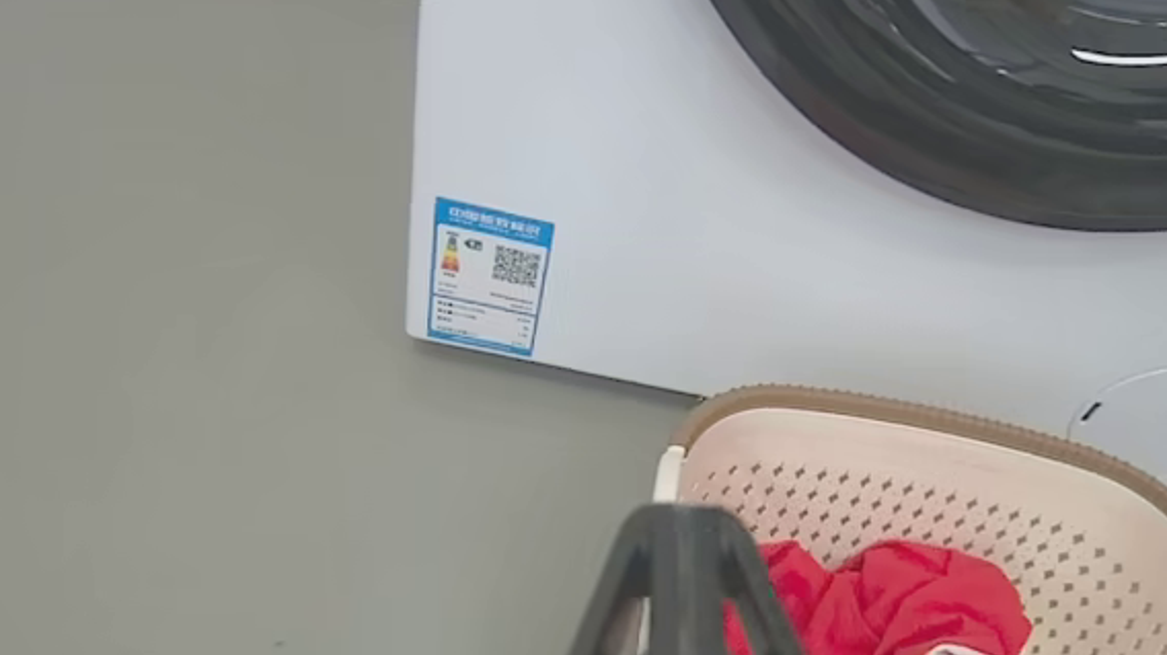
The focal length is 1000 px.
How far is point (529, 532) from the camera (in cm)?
58.3
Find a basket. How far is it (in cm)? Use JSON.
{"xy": [843, 471], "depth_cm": 52.5}
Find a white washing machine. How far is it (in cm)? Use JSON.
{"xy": [1036, 19], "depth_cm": 45.0}
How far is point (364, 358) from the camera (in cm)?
64.1
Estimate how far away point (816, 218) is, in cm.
54.1
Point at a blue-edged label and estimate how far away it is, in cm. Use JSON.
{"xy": [487, 249], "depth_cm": 57.1}
